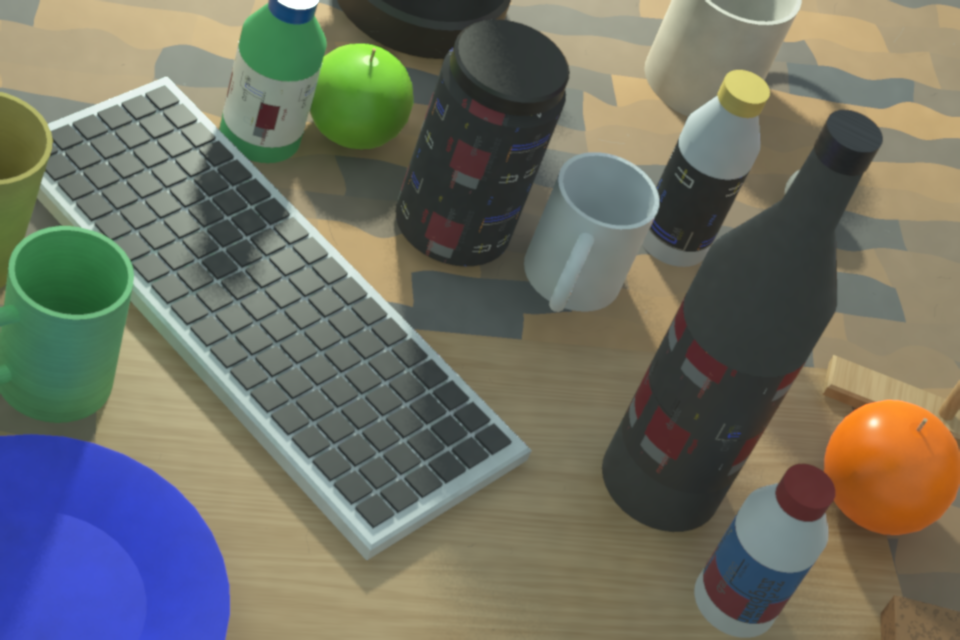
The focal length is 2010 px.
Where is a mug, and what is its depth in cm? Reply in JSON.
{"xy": [583, 245], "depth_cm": 123.3}
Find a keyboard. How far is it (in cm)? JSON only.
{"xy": [276, 318], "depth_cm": 120.2}
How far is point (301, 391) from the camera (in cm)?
117.1
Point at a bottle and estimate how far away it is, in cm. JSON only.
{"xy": [274, 80], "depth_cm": 125.3}
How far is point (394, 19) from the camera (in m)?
1.390
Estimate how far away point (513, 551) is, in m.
1.157
